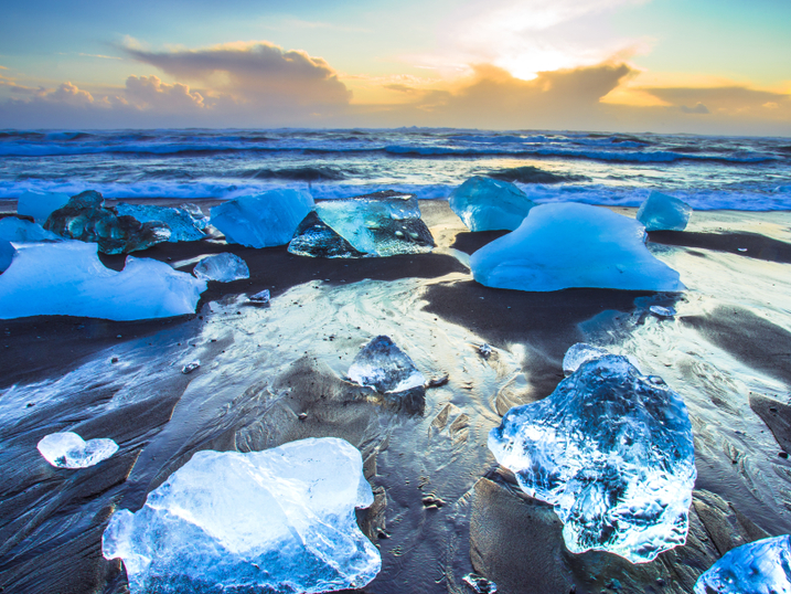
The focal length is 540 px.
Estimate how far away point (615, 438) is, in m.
1.23
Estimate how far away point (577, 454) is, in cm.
125.6
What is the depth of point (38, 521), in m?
1.22
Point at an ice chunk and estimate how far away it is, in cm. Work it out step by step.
Location: (249, 526)
Endpoints: (104, 552), (371, 504)
Apparent span = sqrt((371 - 104)^2 + (552 - 504)^2) = 271 px
Real span ≈ 54.0 cm
Distance from the camera = focal length * real span / apparent span = 540 * 54.0 / 271 = 107.6 cm
